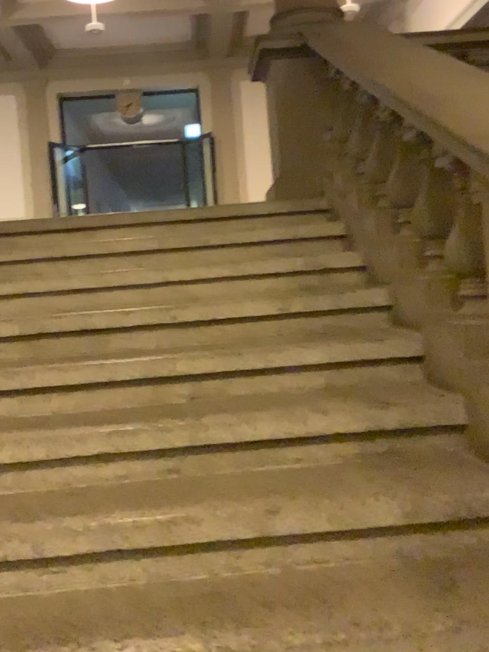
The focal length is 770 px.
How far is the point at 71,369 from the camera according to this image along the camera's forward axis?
2.47 meters

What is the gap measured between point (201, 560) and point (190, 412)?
21.8 inches

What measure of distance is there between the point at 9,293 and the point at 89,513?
144 cm

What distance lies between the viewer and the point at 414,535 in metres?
1.83

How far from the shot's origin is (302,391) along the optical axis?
2.35 m

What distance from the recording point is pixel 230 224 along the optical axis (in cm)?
357

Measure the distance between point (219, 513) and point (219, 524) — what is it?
3 cm

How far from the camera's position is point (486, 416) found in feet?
6.74

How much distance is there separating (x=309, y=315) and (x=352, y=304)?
174mm

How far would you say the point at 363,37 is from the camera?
10.8 ft

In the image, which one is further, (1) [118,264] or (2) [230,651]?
(1) [118,264]

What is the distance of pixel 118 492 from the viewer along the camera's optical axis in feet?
6.26

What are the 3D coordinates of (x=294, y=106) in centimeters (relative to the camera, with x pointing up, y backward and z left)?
(117, -404, -27)

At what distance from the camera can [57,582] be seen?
5.76 ft

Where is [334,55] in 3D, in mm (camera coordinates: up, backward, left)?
(1209, -3378, -405)

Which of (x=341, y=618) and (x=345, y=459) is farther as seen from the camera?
(x=345, y=459)

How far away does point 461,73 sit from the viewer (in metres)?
2.53

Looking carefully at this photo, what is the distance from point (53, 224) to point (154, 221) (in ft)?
1.76

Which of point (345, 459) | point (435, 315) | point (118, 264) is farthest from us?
point (118, 264)

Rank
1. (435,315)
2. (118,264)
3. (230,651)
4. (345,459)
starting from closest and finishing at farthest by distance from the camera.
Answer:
(230,651), (345,459), (435,315), (118,264)

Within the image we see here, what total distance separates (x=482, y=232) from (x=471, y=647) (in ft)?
3.51

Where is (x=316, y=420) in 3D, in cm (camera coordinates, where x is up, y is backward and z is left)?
(-26, -220, -20)
